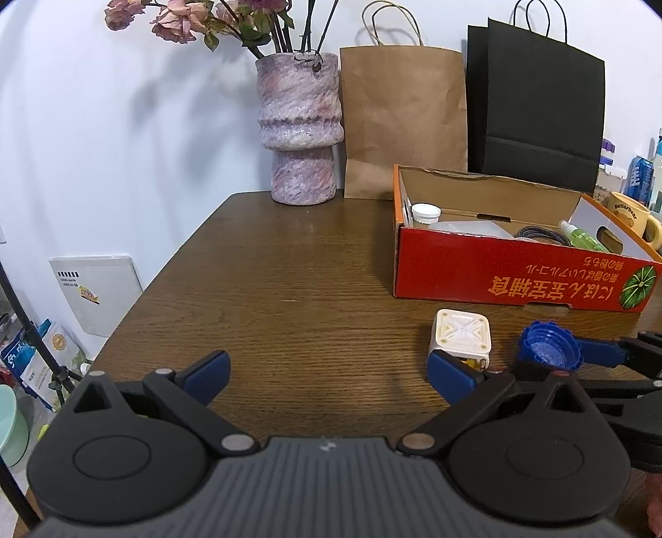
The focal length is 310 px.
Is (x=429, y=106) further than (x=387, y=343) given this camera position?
Yes

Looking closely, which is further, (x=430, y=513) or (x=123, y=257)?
(x=123, y=257)

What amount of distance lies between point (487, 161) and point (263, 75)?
0.362 meters

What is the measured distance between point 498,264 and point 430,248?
64 mm

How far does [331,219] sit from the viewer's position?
1.420 feet

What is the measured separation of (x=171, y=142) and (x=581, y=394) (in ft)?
2.296

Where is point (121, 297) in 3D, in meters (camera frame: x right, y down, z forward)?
(-0.615, 0.061, 0.766)

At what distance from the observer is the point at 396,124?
442 millimetres

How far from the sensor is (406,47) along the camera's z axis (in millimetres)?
379

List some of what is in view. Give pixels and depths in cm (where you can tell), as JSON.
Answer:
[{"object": "cube", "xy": [461, 337], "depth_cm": 18.7}, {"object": "mottled pink vase", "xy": [298, 128], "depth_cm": 40.3}, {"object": "black paper bag", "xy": [538, 107], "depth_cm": 35.2}, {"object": "brown paper bag", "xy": [403, 120], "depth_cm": 43.6}, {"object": "cap", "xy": [548, 345], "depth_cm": 18.8}, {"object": "yellow mug", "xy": [631, 213]}]

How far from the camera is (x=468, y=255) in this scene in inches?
9.29

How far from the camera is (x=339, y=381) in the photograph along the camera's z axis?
0.203 meters

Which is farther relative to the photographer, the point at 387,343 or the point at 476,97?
the point at 476,97

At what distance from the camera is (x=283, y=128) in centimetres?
40.4

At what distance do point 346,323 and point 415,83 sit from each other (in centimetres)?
39.4

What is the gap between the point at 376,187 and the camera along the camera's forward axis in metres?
0.493

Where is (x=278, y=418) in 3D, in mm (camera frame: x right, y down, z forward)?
(-32, 90, 179)

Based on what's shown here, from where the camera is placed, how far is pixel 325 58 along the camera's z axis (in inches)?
14.09
